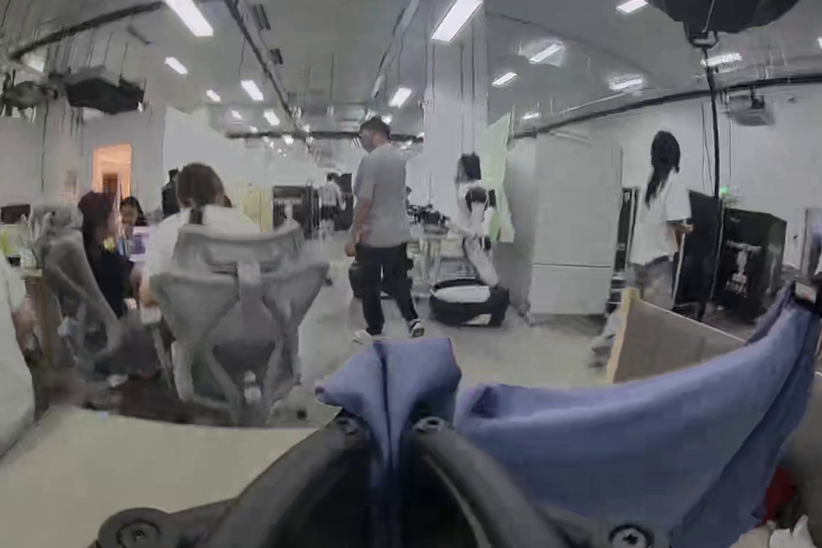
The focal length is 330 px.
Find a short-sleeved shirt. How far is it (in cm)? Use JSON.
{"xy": [379, 181], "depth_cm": 215.5}
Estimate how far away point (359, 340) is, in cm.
264.7
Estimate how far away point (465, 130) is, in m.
5.25
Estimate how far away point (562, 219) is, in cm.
281.9
